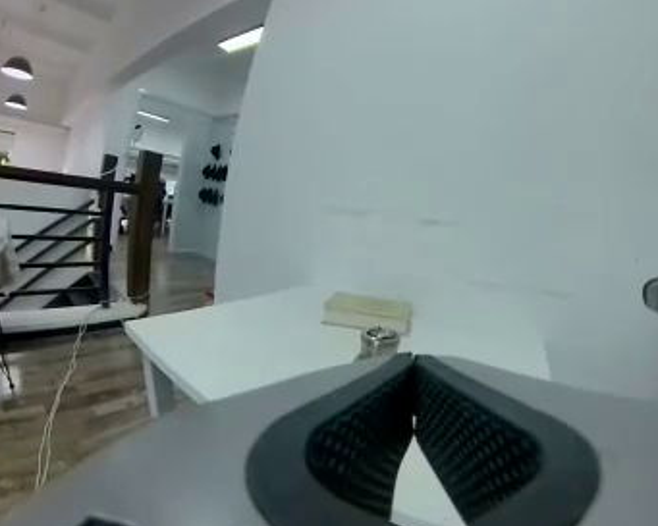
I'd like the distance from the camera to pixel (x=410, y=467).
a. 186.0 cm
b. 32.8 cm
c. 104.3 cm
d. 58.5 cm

b

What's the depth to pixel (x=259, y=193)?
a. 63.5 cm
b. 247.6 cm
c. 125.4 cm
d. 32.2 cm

c

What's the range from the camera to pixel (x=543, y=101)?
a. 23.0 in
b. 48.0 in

a

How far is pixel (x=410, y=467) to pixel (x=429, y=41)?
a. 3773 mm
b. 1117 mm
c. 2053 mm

b

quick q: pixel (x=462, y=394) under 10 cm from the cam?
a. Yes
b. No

a

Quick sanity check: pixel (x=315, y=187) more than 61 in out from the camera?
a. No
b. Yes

a

